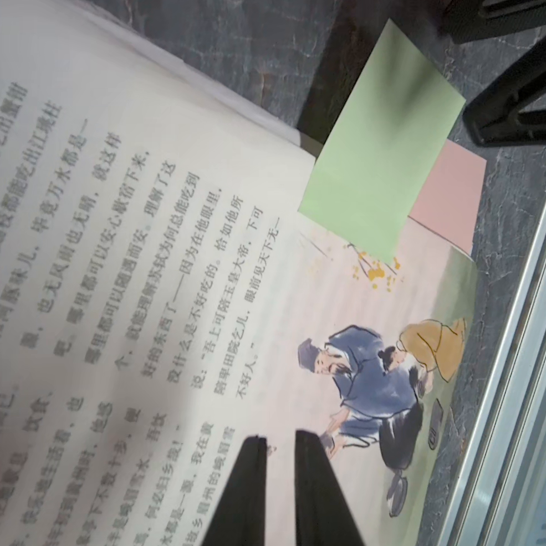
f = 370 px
<question>left or right: which way does the orange sticky note located at (449, 195) go to reach the book?</question>
<answer>left</answer>
<question>As seen in the frame, should the orange sticky note located at (449, 195) be carried up or down to reach the book?</question>
<answer>down</answer>
<question>Is the orange sticky note located at (449, 195) a place that the book reaches by moving closer to the camera or farther from the camera?</question>
<answer>farther</answer>
<question>The book is fixed in place; which horizontal direction should the green sticky note located at (402, 110) be shifted to reach it?</question>
<answer>left</answer>
<question>would the green sticky note located at (402, 110) travel farther from the camera or closer to it on its way to the book?</question>
<answer>closer</answer>
<question>Relative to the photo, should the green sticky note located at (402, 110) be pushed down or up so it arrives at the orange sticky note located at (449, 195)?</question>
<answer>down</answer>
